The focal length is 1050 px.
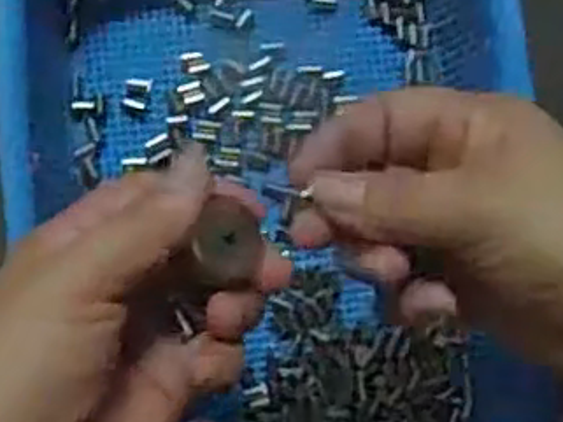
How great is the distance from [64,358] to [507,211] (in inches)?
5.46

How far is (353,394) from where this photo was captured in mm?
474

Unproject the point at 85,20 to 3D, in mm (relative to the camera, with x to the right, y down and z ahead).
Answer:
(-89, -87, 474)

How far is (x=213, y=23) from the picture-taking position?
0.480m

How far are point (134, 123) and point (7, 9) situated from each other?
0.087 meters

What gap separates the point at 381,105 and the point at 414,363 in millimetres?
162

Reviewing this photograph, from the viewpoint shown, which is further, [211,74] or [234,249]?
[211,74]

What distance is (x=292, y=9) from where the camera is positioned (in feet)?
1.584

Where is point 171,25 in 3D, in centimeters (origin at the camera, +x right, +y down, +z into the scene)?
(-5.0, -8.5, 47.8)

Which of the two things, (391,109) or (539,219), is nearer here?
(539,219)

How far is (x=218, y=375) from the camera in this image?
35.2 centimetres

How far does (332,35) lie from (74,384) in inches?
9.22

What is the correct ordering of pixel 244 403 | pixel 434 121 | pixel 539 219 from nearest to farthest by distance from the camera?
pixel 539 219 < pixel 434 121 < pixel 244 403

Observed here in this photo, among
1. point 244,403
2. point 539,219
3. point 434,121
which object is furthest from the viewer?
point 244,403

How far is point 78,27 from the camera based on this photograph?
0.473 m

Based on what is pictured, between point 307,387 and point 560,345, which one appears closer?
point 560,345

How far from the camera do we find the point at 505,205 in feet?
1.041

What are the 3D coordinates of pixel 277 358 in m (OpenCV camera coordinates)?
(-0.002, 0.066, 0.475)

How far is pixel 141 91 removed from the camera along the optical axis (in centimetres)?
47.3

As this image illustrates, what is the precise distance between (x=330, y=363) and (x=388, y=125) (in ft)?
0.514

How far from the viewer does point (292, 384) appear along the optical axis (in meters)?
0.474

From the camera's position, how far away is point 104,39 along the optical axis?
0.474 metres

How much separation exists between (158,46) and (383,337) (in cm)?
16.7
